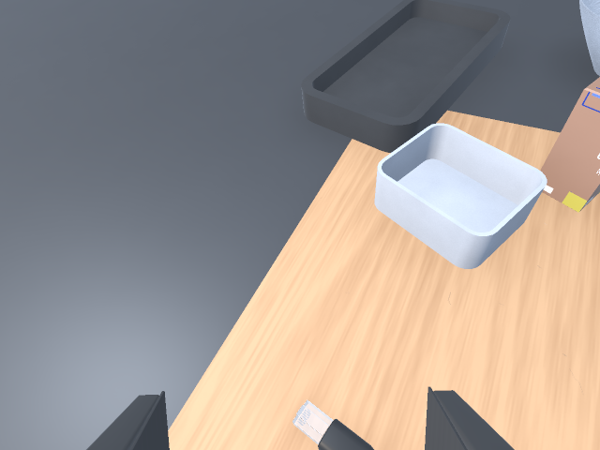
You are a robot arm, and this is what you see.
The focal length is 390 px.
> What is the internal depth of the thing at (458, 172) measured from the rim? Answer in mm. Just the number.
30
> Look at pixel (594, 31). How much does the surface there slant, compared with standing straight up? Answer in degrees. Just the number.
30
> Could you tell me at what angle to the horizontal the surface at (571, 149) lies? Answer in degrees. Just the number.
90
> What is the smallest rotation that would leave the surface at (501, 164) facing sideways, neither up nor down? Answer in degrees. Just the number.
0
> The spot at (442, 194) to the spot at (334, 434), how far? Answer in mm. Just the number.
165
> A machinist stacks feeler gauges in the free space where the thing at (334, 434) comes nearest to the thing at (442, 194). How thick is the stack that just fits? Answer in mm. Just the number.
111
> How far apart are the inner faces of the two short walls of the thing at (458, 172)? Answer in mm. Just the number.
75
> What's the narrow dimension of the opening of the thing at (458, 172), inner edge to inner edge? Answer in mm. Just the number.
61
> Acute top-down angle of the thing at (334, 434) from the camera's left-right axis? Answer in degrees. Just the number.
37
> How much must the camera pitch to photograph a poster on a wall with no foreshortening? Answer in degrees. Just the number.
51
